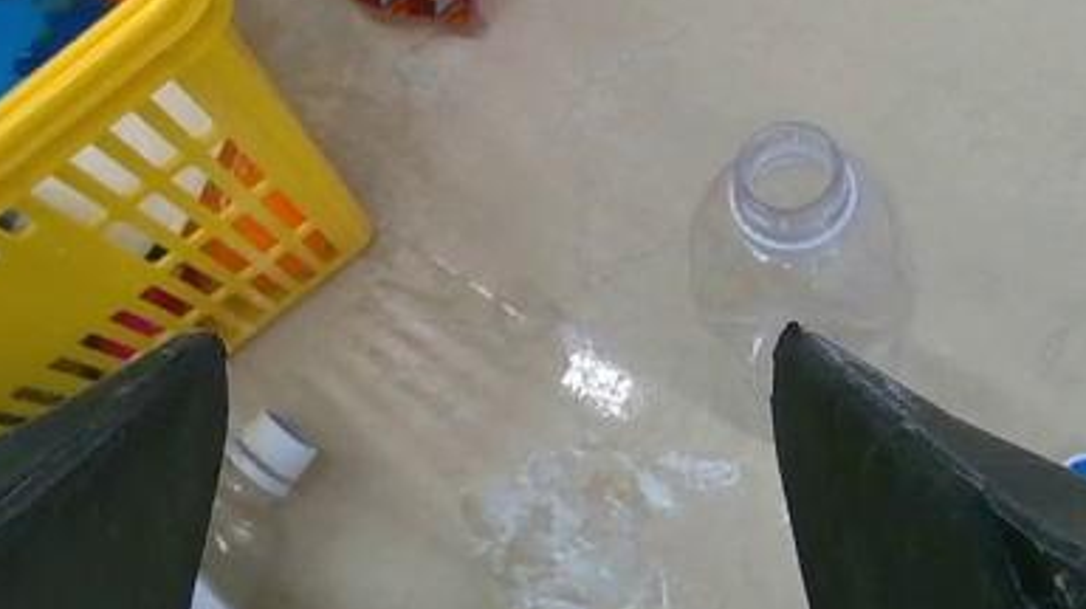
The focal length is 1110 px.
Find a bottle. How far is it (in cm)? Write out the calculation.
Pixel: (794, 238)
Edge pixels: (693, 265), (896, 232)
Apparent size = sqrt((896 - 693)^2 + (265 - 232)^2) = 206 px
Real size ≈ 5.5 cm
Depth = focal length * real size / apparent size = 1110 * 5.5 / 206 = 29.6 cm
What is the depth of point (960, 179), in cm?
45.9
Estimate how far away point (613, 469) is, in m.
0.46
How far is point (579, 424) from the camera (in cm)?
46.6
